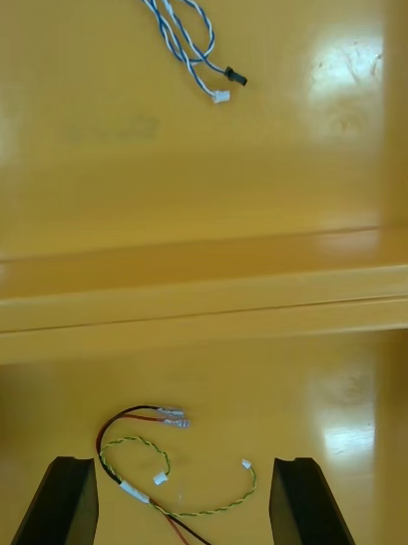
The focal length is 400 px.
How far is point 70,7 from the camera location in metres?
0.193

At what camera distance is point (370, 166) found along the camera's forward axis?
0.225 metres

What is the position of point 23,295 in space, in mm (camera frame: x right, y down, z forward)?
(-78, 10, 167)

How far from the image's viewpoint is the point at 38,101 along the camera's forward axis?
203 mm

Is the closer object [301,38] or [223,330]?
[223,330]

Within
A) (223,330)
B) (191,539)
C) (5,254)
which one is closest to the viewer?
(223,330)

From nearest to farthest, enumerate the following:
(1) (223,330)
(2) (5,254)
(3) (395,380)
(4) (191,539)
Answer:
(1) (223,330)
(2) (5,254)
(3) (395,380)
(4) (191,539)

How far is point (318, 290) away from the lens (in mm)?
173

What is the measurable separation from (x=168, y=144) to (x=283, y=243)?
8.3cm

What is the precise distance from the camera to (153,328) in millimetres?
171

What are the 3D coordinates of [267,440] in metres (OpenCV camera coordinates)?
(0.043, 0.114, 0.267)

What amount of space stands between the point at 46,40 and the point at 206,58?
0.082 m

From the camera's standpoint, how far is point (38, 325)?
16.8 centimetres

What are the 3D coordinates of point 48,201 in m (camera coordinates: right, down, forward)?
(-0.087, -0.040, 0.217)

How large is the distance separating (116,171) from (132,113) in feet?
0.103

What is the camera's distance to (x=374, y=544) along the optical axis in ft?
0.975

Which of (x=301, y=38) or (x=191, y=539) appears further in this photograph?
(x=191, y=539)

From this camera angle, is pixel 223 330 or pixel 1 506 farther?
pixel 1 506

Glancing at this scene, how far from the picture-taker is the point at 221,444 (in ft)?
0.869

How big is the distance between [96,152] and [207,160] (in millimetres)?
61

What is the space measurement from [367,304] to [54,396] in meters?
0.194

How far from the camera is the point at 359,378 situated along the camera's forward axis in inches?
10.25

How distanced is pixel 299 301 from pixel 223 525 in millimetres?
205
